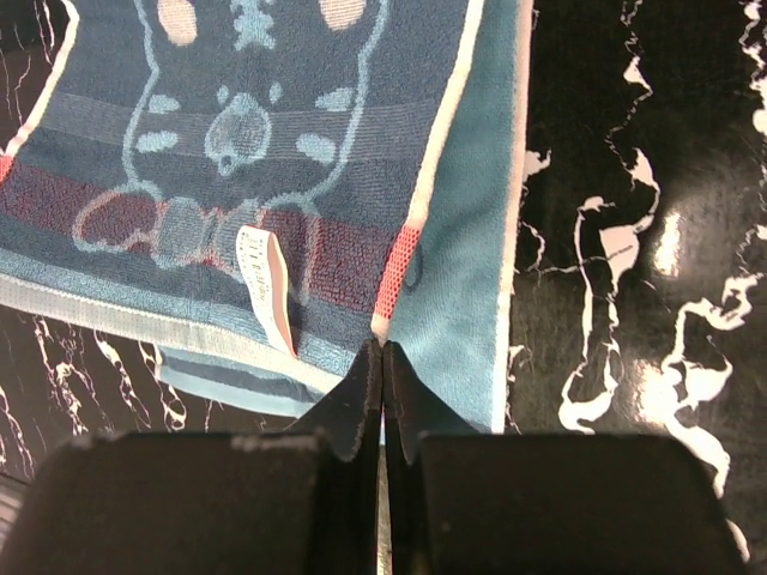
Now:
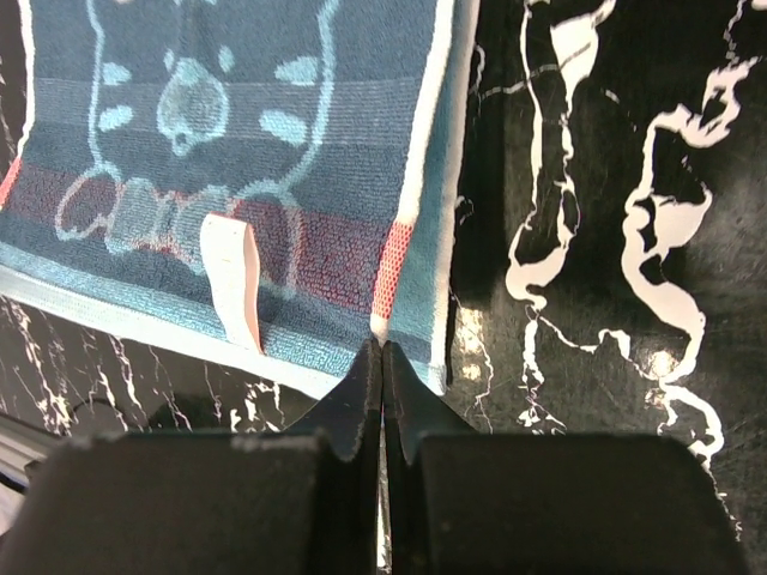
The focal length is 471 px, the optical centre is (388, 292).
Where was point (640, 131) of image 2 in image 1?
[673, 312]
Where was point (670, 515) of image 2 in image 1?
on the gripper
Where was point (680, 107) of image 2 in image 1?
[704, 299]
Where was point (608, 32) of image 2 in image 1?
[646, 239]
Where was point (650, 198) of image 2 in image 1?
[681, 362]
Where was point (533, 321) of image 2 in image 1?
hidden
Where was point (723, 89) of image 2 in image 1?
[737, 291]
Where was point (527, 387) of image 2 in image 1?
hidden
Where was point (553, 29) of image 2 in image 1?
[602, 231]
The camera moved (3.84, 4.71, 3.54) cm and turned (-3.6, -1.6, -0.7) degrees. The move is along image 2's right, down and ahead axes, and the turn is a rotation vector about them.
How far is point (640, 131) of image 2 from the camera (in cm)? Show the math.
Match in image 1: (673, 312)
Lens distortion: small
Without the rotation = (673, 312) rotated by (3.6, 1.6, 0.7) degrees = (691, 286)
Disparity in y = 286 − 131 = 155 px
Pixels from centre = 286 − 292 = -6 px
Depth = (focal length × move down − pixels from centre × move ahead) / disparity = (471 × 4.71 − (-6) × 3.54) / 155 = (2218.41 − (-21.24)) / 155 = 2239.65 / 155 = 14.4 cm
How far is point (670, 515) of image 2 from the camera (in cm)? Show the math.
Match in image 1: it moves with the camera, so can't triangulate
Estimated depth ≈ 3.0 cm
